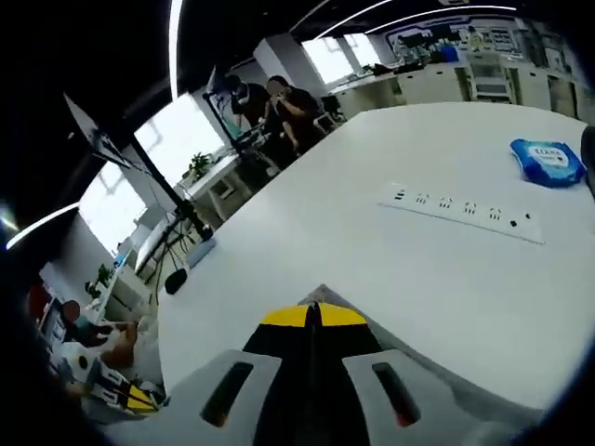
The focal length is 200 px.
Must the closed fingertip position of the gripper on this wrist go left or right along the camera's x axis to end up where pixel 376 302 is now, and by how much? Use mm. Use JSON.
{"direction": "right", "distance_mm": 66}

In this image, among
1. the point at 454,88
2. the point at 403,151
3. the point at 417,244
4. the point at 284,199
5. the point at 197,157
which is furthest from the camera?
the point at 197,157

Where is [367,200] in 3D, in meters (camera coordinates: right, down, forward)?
(0.108, -0.029, 0.347)

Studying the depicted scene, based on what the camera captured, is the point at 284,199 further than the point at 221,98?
No

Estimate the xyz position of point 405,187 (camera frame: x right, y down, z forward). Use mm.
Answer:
(174, -52, 319)

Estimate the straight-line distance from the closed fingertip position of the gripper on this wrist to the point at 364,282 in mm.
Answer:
120

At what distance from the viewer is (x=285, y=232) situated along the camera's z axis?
0.400m

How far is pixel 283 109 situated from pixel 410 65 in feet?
5.732

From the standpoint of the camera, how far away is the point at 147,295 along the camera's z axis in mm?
2504

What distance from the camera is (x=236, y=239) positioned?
49.1 cm

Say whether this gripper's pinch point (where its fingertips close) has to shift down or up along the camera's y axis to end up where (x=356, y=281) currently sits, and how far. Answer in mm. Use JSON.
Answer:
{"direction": "down", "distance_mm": 27}

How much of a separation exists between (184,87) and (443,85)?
4.865 meters

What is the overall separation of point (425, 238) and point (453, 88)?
237.0 centimetres

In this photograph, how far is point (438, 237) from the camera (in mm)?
216

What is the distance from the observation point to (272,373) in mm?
48

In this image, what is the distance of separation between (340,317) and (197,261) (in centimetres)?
55.1

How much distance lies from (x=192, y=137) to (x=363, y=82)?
3618 millimetres

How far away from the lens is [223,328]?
27.3 cm

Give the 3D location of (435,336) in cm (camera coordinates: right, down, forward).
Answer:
(12.4, 11.7, 13.4)

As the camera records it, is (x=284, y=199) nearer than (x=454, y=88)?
Yes

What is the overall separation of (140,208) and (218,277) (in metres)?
4.418

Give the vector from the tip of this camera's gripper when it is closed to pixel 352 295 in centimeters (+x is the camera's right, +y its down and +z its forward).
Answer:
(4.3, 4.1, 9.6)

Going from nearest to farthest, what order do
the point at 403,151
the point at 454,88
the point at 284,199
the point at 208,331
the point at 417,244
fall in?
the point at 417,244
the point at 208,331
the point at 403,151
the point at 284,199
the point at 454,88

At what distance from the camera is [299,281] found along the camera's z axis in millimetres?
283

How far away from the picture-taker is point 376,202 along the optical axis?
0.332 meters

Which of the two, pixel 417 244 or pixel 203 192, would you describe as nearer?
pixel 417 244

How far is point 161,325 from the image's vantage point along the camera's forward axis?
357mm
